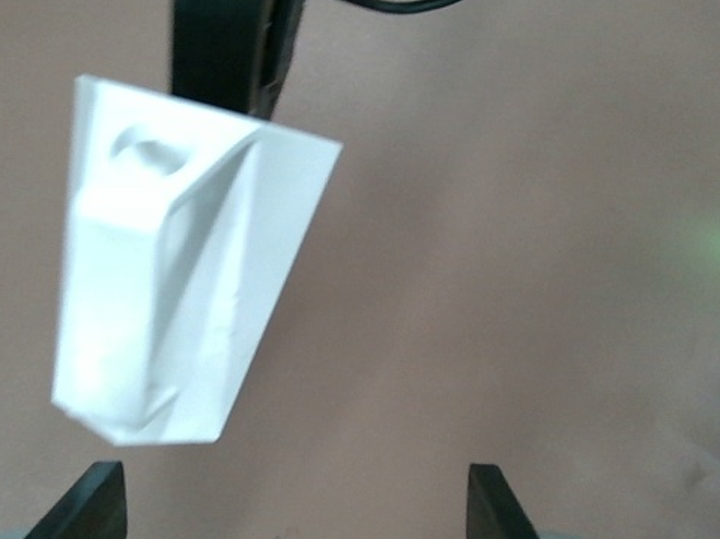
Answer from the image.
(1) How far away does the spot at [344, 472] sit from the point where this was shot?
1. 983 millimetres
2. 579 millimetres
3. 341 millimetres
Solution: 2
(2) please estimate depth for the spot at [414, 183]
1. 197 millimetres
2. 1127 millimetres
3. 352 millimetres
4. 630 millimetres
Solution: 4
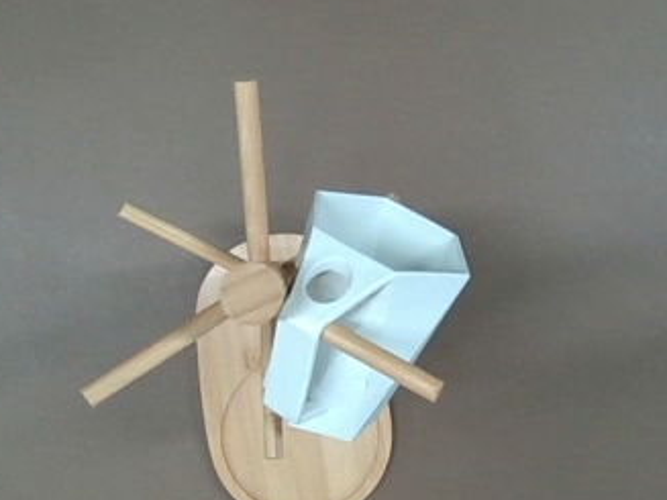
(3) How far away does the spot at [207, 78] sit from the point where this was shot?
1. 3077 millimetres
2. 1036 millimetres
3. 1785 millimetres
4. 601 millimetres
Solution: 4
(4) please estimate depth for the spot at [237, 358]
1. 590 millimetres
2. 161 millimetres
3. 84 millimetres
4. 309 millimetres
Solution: 1
